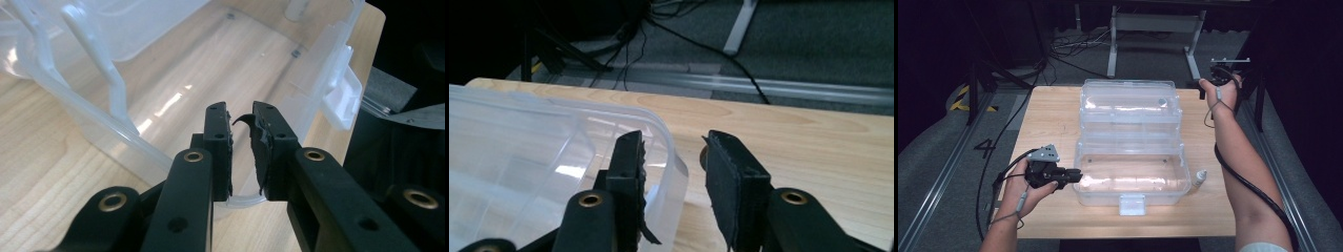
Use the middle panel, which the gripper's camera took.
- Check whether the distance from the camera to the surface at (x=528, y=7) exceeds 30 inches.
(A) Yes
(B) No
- (A) Yes
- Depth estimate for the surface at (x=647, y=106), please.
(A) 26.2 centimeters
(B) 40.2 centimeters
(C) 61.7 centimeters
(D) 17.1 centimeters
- (B) 40.2 centimeters
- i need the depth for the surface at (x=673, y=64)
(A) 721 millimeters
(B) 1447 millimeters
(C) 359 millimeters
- (B) 1447 millimeters
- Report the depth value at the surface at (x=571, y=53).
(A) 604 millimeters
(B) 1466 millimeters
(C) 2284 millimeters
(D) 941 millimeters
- (B) 1466 millimeters
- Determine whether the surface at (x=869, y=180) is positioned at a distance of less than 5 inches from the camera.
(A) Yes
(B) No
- (B) No
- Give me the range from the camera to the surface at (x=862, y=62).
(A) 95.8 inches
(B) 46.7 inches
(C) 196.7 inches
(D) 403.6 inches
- (B) 46.7 inches
